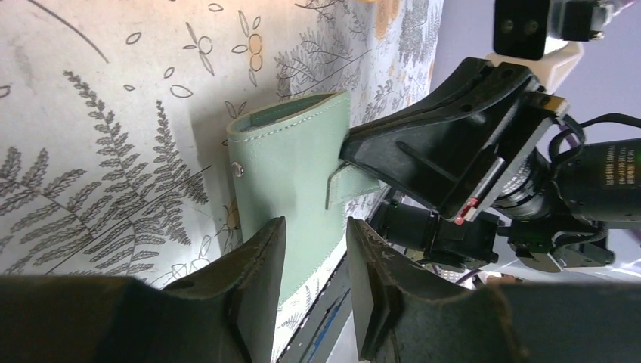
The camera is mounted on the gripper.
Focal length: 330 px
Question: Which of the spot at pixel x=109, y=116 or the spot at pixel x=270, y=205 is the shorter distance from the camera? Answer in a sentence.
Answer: Of the spot at pixel x=109, y=116 and the spot at pixel x=270, y=205, the one in front from the camera's view is the spot at pixel x=109, y=116.

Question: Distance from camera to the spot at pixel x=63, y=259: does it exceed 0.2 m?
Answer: Nope.

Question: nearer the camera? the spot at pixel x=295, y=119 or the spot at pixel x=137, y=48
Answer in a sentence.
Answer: Of the spot at pixel x=295, y=119 and the spot at pixel x=137, y=48, the camera is closer to the spot at pixel x=137, y=48.

